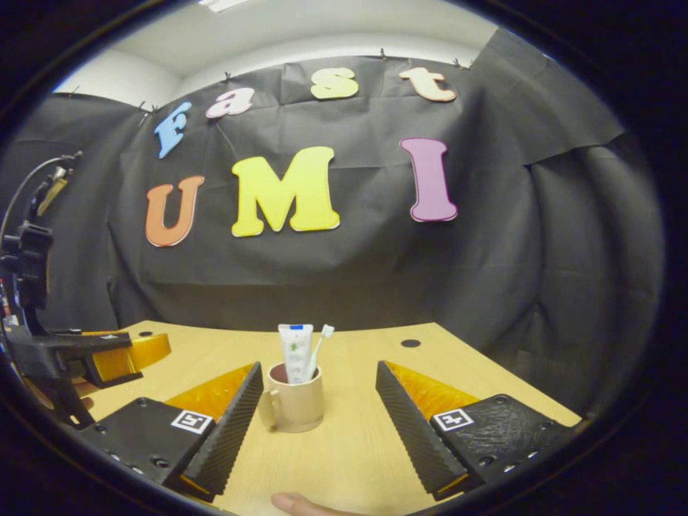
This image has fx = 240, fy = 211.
* **pixel (325, 174) camera range:** 67.7 centimeters
* **lens-to-pixel (204, 291) distance:** 68.8 centimeters
* **viewer distance to pixel (407, 247):** 66.0 centimeters
* **depth at pixel (375, 113):** 67.9 centimeters
* **pixel (319, 319) distance to camera:** 70.5 centimeters
* **depth at pixel (435, 246):** 65.6 centimeters
